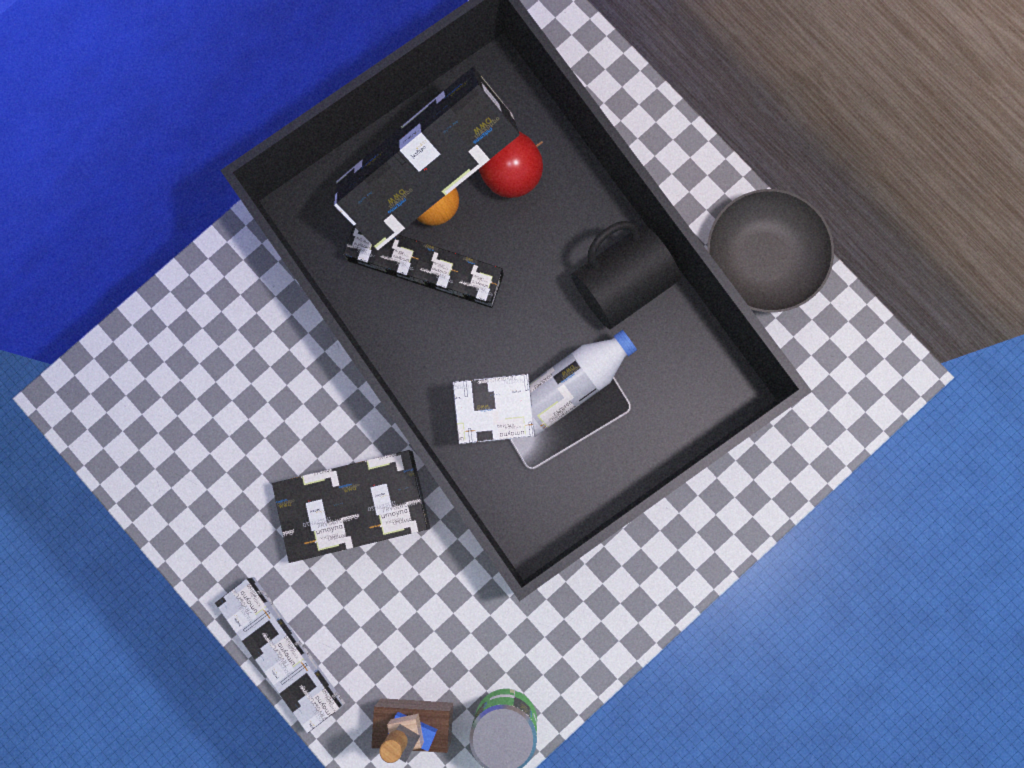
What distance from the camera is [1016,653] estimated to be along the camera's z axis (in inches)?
75.33

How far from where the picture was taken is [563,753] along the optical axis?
1.915 m

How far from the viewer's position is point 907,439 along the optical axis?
1.961m

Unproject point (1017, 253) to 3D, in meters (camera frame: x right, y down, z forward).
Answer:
(0.541, -0.140, 1.141)

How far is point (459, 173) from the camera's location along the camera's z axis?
47.07 inches

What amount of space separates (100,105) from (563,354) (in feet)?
1.987

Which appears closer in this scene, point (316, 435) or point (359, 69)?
point (316, 435)

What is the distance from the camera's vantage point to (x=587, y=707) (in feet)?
4.171

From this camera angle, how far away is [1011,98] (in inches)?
37.73

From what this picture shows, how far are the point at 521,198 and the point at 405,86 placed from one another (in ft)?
0.652

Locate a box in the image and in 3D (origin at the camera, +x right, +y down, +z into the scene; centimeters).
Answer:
(425, 159), at (-9.6, -24.9, 118.3)

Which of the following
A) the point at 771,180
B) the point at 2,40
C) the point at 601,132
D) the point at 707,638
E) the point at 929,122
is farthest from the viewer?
the point at 707,638

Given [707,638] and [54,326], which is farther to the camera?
[707,638]

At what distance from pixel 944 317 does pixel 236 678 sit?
4.445 ft

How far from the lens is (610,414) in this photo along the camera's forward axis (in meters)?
1.299

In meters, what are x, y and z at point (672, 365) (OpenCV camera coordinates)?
(0.198, -0.023, 1.311)

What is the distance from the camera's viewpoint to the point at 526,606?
128.6cm

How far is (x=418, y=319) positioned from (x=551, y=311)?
0.166m
